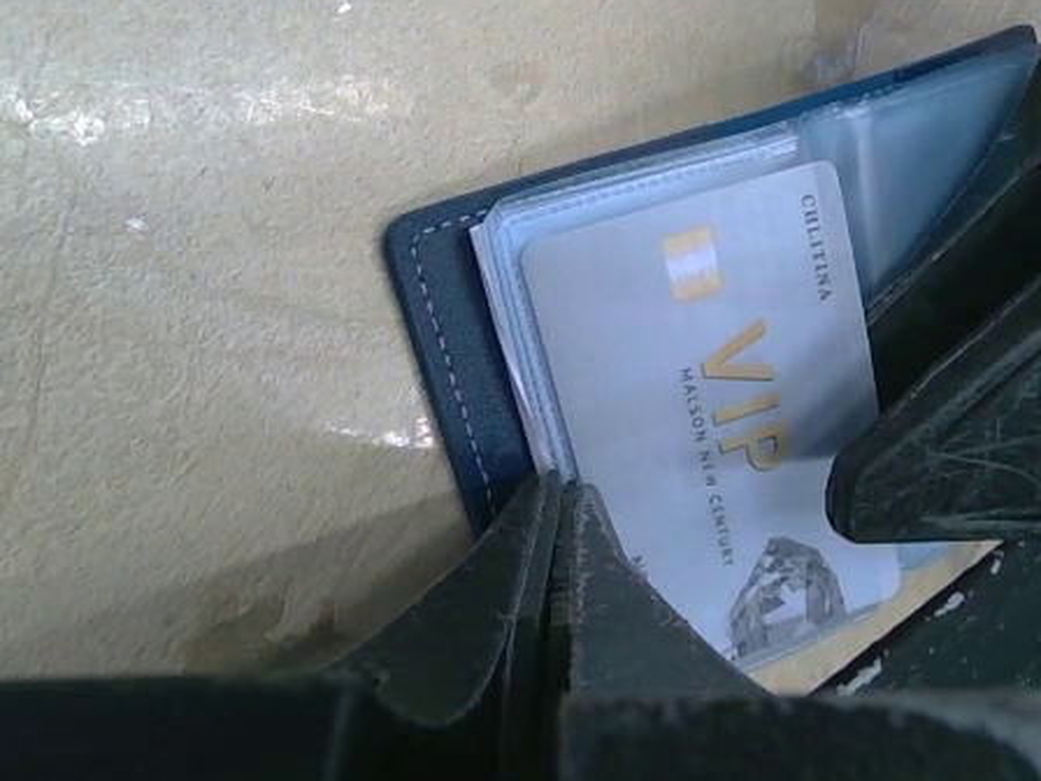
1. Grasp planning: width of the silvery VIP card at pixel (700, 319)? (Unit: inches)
about 2.1 in
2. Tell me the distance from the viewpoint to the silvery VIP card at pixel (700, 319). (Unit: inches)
about 5.8 in
